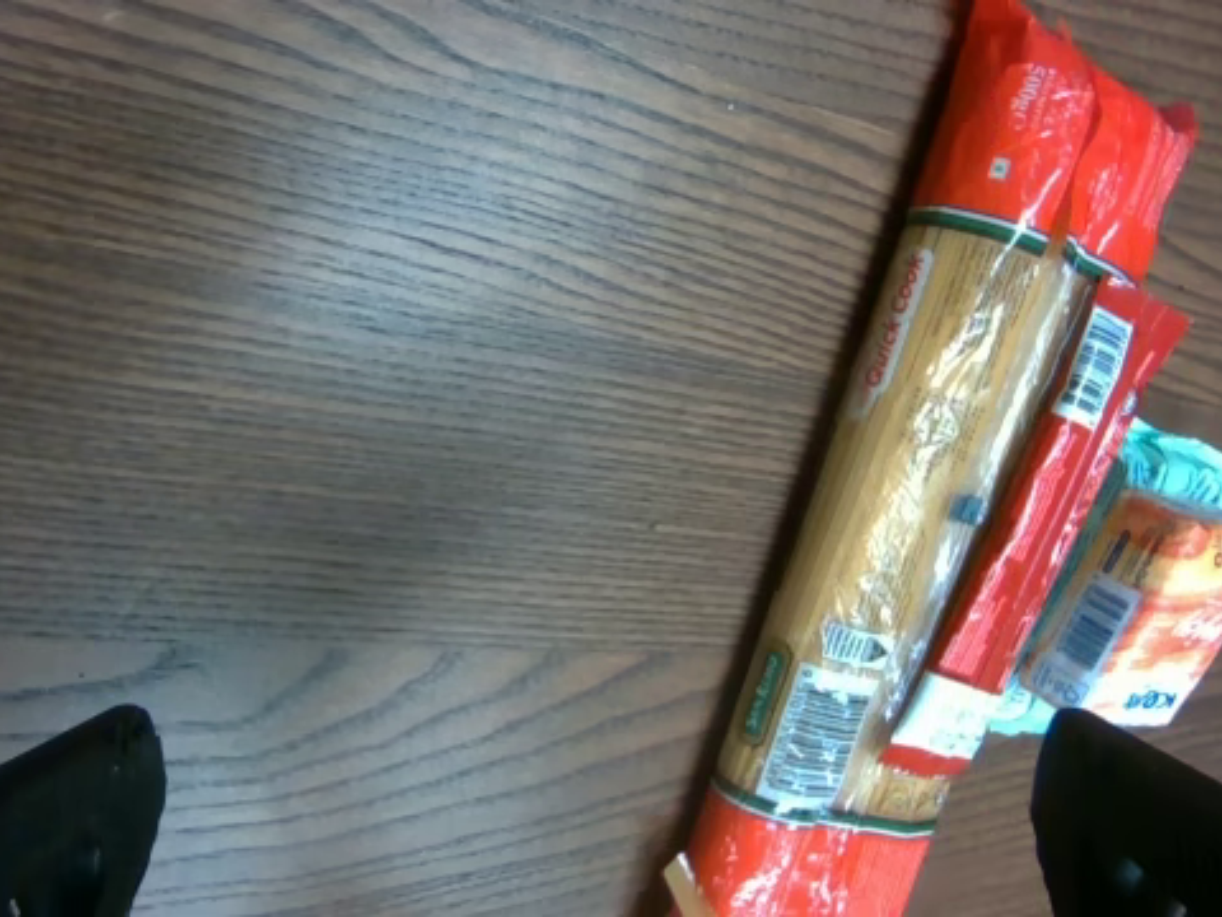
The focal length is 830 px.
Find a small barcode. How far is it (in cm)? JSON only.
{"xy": [1101, 355], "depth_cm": 23.6}
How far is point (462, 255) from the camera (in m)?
0.205
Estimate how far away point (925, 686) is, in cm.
24.8
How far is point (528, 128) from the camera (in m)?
0.204
